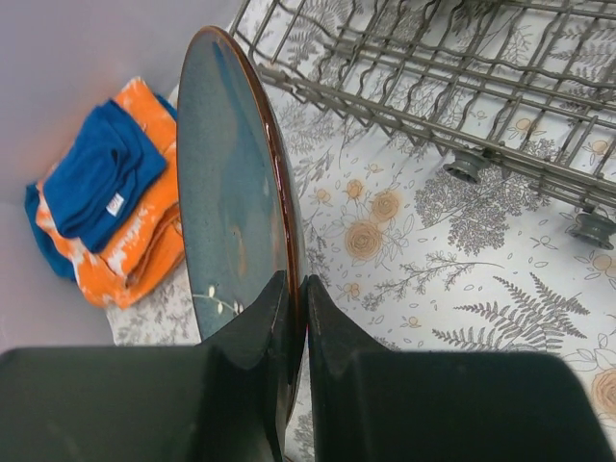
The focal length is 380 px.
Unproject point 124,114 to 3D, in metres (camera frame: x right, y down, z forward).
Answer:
(-0.236, -0.162, 0.503)

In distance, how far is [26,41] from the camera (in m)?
0.44

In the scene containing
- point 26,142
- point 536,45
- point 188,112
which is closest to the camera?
point 188,112

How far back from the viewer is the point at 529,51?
1.105 feet

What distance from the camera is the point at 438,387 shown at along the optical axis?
31mm

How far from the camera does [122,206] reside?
454 millimetres

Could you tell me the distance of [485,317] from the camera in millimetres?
325

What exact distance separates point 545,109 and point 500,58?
0.07 metres

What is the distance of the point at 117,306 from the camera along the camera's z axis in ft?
1.82

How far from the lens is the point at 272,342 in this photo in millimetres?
84

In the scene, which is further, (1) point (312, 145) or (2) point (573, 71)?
(1) point (312, 145)

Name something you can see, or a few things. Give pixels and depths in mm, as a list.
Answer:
- dish rack [433,95]: 372 mm
- slate-blue plate [226,192]: 196 mm

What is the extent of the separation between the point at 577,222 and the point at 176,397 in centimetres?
32.3

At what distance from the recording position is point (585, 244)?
0.982 ft

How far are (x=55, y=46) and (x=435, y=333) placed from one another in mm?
546

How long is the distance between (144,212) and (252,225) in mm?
314

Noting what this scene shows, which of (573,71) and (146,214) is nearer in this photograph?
(573,71)

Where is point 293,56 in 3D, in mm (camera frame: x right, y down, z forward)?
(-9, -220, 464)
